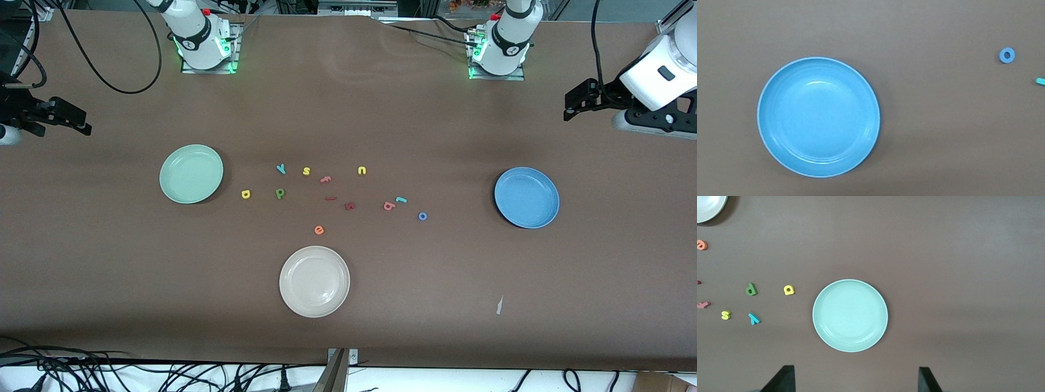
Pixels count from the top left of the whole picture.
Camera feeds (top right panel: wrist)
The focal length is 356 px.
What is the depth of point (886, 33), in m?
0.57
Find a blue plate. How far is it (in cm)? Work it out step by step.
Position in the image: (819, 118)
Endpoints: (757, 117), (880, 117)
Apparent span = 880 - 757 = 123 px
Real span ≈ 19.9 cm
Distance = focal length * real span / apparent span = 356 * 19.9 / 123 = 57.6 cm
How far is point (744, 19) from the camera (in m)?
0.56
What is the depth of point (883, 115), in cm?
59.8
